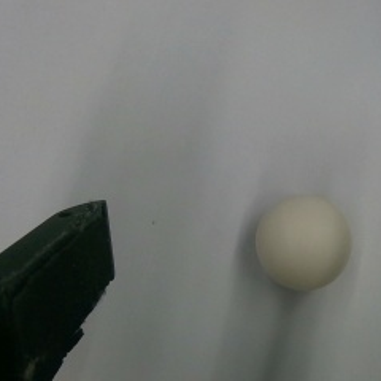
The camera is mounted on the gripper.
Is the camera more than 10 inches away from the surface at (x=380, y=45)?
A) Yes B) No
B)
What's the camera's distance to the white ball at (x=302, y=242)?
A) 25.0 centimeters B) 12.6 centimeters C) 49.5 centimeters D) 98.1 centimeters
B)
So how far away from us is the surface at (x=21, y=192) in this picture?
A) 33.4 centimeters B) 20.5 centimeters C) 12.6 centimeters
B)
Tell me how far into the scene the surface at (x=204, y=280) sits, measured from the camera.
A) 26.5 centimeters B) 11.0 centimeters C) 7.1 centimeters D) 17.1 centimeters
D)
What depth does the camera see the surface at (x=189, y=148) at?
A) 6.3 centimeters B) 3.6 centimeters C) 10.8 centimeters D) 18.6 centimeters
D)
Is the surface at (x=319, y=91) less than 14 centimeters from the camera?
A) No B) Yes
A)
